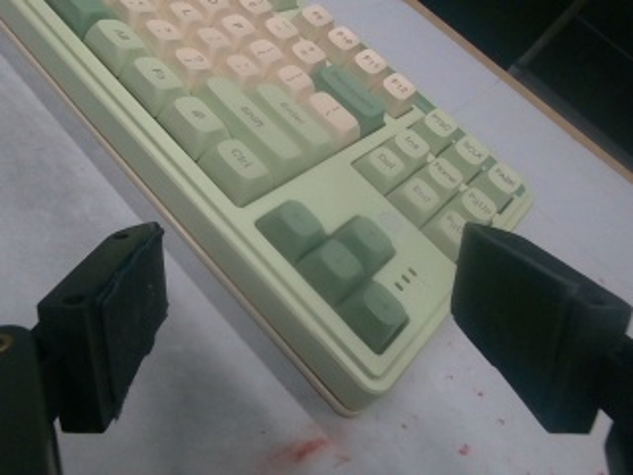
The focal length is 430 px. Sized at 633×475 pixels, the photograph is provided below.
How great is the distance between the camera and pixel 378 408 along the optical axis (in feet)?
0.49

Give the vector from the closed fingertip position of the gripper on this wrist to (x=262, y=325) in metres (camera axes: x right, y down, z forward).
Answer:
(-0.016, 0.023, 0.030)

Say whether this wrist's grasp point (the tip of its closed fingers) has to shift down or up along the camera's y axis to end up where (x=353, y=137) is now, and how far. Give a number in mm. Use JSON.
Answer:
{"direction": "up", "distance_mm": 49}

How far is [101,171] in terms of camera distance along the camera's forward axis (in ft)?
0.50

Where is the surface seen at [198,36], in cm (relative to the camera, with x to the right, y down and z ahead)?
(-5.0, -8.4, 17.6)

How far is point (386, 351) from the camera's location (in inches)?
5.37

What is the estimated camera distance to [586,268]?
270 millimetres

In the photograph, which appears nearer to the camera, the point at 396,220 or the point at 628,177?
the point at 396,220

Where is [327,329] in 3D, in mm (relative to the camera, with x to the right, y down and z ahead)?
(3, 28, 133)

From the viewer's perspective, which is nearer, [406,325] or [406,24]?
[406,325]

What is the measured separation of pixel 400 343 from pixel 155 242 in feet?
0.28

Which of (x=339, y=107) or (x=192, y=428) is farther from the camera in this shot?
(x=339, y=107)

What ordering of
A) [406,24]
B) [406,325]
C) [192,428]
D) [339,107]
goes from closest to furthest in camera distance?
[192,428] → [406,325] → [339,107] → [406,24]

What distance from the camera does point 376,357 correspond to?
0.437ft

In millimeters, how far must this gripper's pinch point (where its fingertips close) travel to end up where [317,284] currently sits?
26

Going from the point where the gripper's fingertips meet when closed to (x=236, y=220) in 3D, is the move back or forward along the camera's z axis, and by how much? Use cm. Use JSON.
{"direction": "forward", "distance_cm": 2.7}

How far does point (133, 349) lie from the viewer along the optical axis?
0.08 metres

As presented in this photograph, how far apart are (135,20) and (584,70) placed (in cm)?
158.2

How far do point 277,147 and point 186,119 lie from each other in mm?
34

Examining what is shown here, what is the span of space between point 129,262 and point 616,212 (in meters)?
0.37

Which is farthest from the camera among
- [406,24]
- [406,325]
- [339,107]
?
[406,24]

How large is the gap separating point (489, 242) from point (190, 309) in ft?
0.30

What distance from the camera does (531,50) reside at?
4.787 feet

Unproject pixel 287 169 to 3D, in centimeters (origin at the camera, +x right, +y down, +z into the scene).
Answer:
(-1.1, -2.5, 15.7)

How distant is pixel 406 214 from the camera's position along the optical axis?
0.577ft

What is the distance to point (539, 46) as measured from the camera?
4.726 feet

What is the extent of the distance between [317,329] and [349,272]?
0.02 metres
